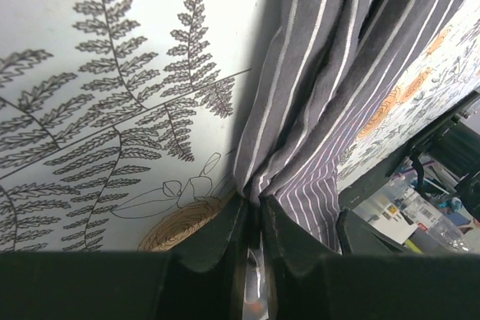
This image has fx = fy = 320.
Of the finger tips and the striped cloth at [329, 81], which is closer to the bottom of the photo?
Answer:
the finger tips
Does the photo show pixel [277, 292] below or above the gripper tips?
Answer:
below
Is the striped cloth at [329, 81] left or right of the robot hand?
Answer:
right
